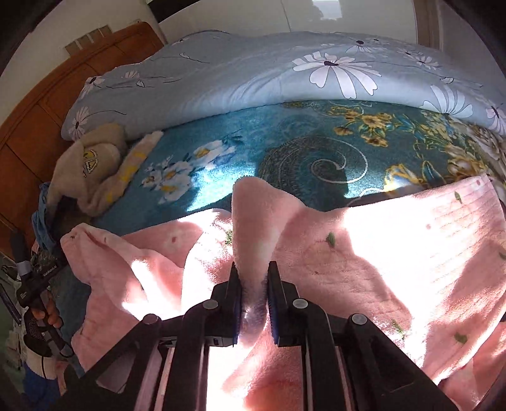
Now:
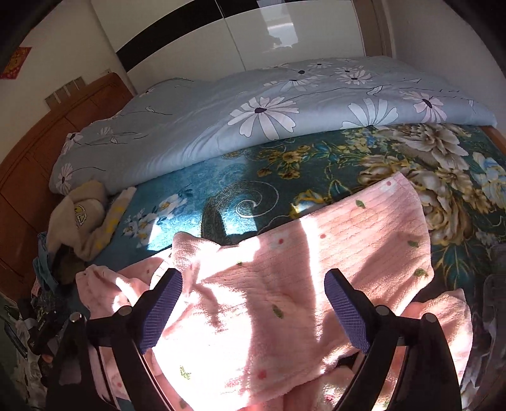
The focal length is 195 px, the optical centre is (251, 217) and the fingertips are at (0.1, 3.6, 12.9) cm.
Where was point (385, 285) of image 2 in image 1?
[485, 299]
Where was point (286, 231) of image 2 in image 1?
[391, 211]
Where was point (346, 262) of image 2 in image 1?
[451, 263]
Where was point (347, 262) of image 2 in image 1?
[451, 264]
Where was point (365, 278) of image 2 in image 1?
[466, 287]
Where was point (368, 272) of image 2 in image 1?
[468, 280]
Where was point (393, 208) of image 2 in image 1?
[484, 212]
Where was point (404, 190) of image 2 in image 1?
[492, 195]
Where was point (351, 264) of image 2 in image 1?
[454, 267]
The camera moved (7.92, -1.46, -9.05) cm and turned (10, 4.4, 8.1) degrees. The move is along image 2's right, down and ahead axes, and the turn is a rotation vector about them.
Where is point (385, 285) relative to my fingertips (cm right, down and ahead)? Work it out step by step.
Same point in image 1: (485, 299)
Lens distortion: too large to triangulate
Depth by eye: about 15.2 cm
Right of the camera: about 13.4 cm
Down from the camera: about 6.8 cm
Offset = (right, down, depth) - fingertips = (13.4, 6.8, 15.2) - (0.1, 3.6, 12.9) = (13.3, 3.2, 2.3) cm
Between the fingers? no
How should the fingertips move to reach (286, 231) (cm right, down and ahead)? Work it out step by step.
Same point in image 1: (391, 211)
Lens distortion: too large to triangulate
Depth by eye: about 26.1 cm
Right of the camera = (x - centre x) * depth / focal length = (286 - 251) * 26.1 / 195 = 4.7 cm
Down from the camera = (y - centre y) * depth / focal length = (231 - 217) * 26.1 / 195 = 1.9 cm
Offset = (right, down, depth) - fingertips = (4.7, 1.9, 26.1) - (0.1, 3.6, 12.9) = (4.6, -1.7, 13.2) cm
Between the fingers? no
